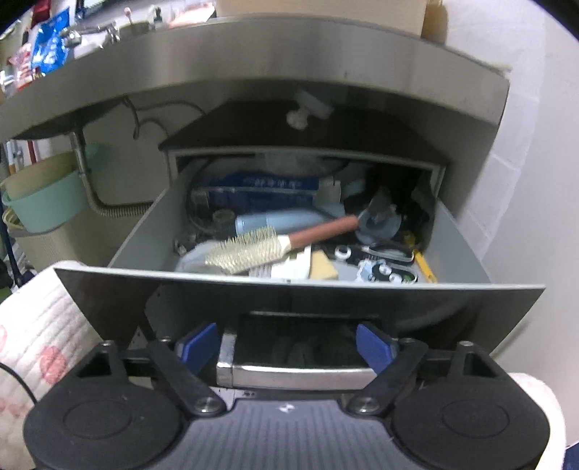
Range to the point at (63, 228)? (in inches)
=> 25.4 inches.
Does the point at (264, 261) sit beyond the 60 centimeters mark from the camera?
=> Nope.
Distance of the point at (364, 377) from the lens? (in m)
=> 0.193 meters.
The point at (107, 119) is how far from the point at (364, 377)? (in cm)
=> 106.0 centimeters.
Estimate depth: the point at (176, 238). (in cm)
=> 40.1 centimeters.
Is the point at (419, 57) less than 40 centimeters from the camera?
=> Yep.
